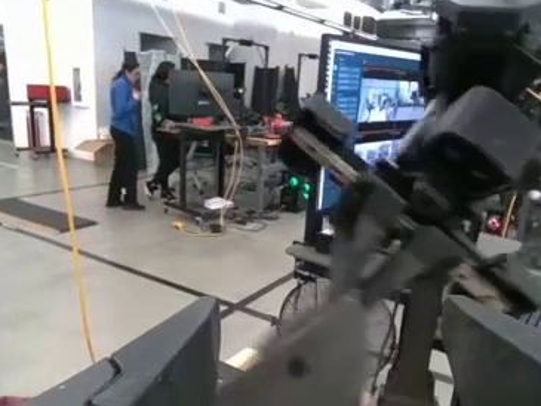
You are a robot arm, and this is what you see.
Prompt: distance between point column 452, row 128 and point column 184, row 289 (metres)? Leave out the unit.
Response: 3.11

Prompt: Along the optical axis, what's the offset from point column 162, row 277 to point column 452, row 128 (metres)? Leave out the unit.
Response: -3.13

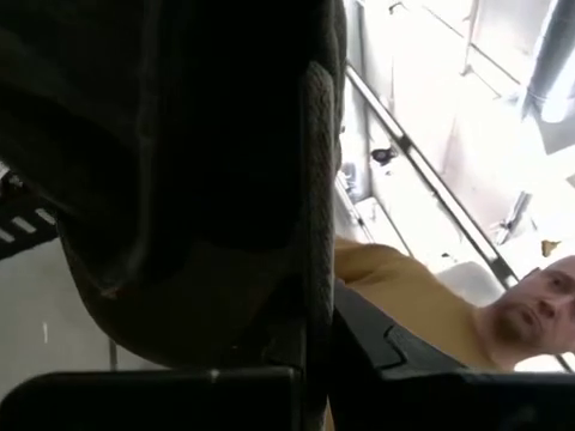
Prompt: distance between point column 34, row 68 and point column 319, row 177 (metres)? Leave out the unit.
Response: 0.09

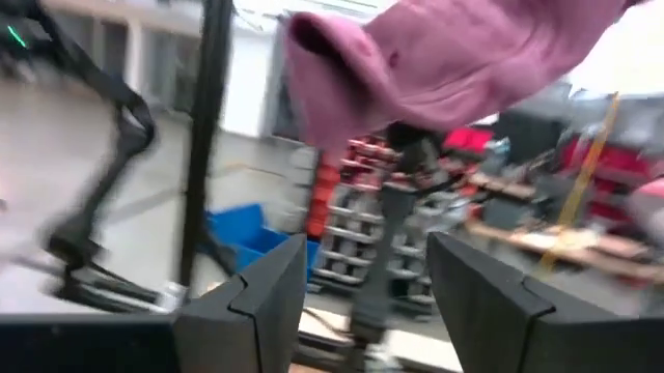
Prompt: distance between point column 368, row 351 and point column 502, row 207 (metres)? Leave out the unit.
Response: 2.15

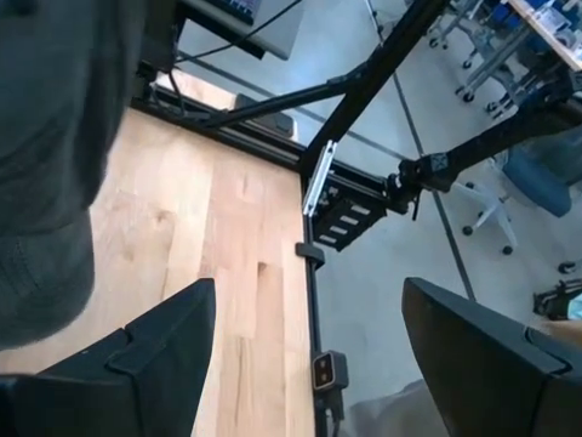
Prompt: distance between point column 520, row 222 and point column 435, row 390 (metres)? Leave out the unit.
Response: 3.83

